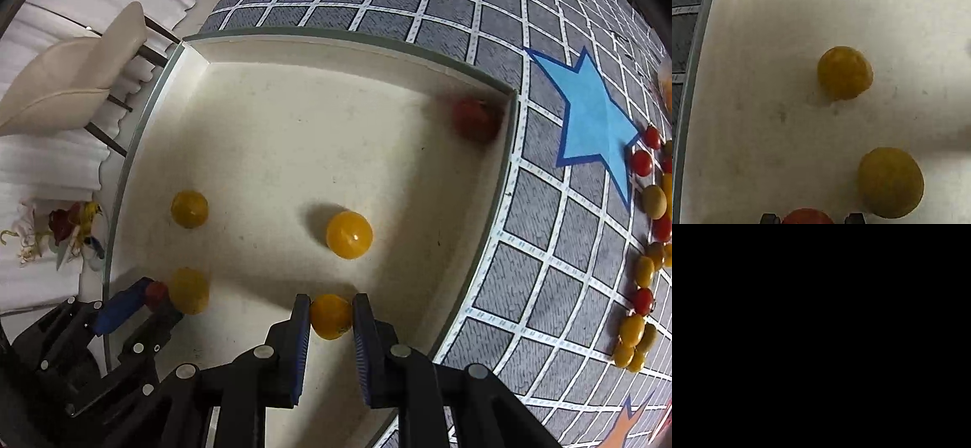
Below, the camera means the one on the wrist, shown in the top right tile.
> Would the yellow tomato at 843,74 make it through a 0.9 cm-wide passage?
No
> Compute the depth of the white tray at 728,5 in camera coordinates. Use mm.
139
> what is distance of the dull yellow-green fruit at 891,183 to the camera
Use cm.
11.4
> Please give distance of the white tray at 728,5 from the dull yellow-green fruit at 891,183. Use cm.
10.9
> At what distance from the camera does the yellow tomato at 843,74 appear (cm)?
12.6
